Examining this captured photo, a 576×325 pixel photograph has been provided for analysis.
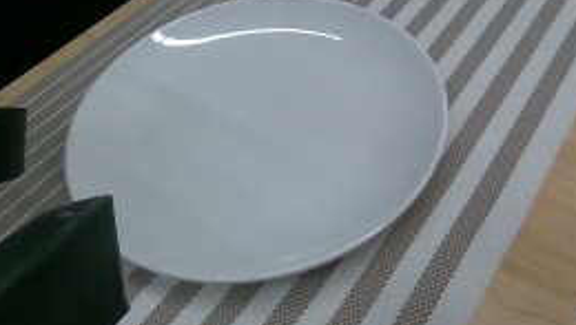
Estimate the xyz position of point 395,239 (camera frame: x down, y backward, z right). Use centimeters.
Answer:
(3.6, -21.8, 5.0)

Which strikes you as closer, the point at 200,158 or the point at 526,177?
the point at 526,177

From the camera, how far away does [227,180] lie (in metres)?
0.254

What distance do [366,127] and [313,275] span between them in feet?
0.300

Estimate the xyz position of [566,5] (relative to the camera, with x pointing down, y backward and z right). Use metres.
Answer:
(-0.103, -0.306, 0.181)

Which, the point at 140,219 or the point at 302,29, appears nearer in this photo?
the point at 140,219

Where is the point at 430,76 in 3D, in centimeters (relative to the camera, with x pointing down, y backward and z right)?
(-4.6, -25.6, 7.7)

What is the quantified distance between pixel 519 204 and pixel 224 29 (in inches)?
8.16

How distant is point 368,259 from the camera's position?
8.42 inches

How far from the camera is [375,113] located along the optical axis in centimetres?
26.6

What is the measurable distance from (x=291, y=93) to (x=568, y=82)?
157mm

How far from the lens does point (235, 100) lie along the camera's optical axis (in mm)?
288

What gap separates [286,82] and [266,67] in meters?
0.018

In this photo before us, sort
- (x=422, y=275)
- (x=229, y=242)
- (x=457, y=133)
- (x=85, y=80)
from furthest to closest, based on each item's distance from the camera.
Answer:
(x=85, y=80) > (x=457, y=133) > (x=229, y=242) > (x=422, y=275)

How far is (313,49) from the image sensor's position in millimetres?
301

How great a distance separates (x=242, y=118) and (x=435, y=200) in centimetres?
11.8

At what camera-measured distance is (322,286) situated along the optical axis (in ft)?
0.686

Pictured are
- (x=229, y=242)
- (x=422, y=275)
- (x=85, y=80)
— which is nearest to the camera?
(x=422, y=275)

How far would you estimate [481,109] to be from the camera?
260 mm

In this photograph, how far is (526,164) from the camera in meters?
0.233

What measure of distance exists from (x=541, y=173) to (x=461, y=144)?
41mm

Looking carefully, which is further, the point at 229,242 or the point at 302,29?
the point at 302,29

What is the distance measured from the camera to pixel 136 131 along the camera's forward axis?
0.279m
